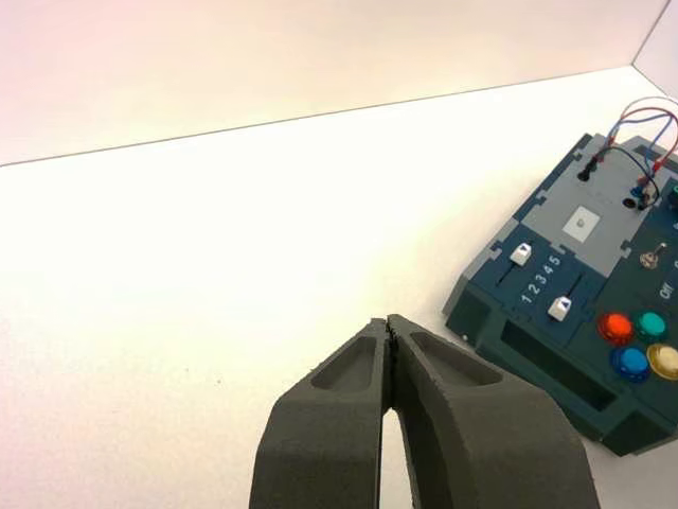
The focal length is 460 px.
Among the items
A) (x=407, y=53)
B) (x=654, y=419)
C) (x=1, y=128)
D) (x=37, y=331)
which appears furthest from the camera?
(x=407, y=53)

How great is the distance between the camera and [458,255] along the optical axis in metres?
0.534

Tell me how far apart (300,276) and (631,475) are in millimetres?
370

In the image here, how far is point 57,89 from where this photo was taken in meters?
0.514

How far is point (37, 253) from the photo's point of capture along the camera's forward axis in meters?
0.502

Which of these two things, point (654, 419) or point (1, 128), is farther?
point (1, 128)

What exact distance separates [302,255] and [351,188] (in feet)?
0.393

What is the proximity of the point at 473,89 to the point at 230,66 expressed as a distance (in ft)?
1.250

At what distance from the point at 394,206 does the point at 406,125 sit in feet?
0.518

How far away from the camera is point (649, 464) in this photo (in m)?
0.408

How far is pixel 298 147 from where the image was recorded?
620 millimetres

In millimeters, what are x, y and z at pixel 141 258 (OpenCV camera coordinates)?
(-215, 4, 507)

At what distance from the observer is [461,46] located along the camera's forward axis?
646 millimetres

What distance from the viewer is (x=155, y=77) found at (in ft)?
1.770

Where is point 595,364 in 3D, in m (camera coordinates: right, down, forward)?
(0.216, 0.092, 0.374)

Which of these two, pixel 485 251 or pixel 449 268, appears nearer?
pixel 485 251

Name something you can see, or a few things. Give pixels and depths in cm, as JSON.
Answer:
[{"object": "red button", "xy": [614, 327], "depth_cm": 38.6}, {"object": "box", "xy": [534, 361], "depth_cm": 39.5}, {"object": "green button", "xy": [650, 325], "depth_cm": 38.9}]

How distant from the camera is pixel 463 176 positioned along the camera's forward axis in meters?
0.608
